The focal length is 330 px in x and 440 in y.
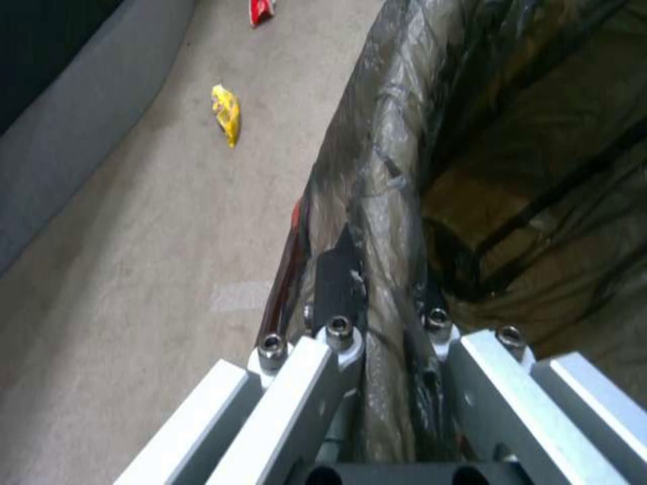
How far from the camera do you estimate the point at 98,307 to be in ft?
1.986

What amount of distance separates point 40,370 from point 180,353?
0.250 metres

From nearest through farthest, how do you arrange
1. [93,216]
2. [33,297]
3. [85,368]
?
[85,368] < [33,297] < [93,216]

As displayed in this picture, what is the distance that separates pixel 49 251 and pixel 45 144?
16.7cm

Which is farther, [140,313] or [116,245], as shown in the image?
[116,245]

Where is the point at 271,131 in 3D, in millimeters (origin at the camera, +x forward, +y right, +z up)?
(800, -131, 209)

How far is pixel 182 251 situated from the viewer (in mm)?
646

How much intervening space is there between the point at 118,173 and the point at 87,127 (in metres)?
0.095

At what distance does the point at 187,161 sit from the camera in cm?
77.9

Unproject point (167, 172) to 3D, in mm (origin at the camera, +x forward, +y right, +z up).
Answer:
(766, -371, 128)

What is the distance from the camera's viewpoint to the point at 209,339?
550 millimetres

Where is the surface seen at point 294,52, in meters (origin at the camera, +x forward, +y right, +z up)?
(0.970, -0.094, 0.427)

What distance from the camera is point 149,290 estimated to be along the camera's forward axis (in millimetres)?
609

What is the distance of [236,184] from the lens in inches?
28.39

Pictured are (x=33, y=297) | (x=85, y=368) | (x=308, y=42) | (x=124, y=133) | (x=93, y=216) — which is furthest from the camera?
(x=308, y=42)

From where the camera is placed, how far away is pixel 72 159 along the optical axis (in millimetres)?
729

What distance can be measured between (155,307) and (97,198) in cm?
31.9

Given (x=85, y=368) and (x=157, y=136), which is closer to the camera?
(x=85, y=368)

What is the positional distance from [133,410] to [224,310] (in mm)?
174

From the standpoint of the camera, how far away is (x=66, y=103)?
68.9 cm

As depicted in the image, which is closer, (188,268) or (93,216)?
(188,268)

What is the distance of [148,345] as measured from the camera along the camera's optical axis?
0.552 meters

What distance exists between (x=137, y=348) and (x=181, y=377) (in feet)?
0.323
